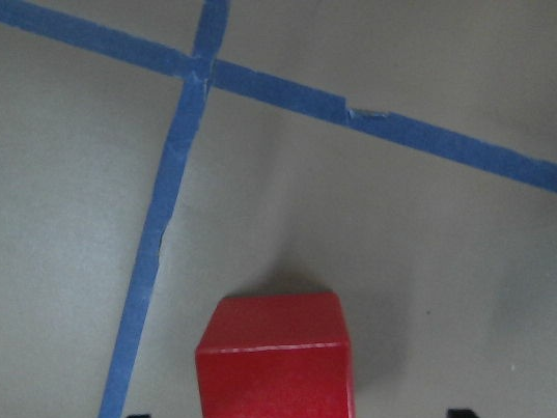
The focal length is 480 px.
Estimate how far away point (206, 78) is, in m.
0.177
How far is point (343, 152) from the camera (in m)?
0.179
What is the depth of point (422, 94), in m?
0.173
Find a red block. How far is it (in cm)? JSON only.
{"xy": [273, 353], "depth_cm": 14.9}
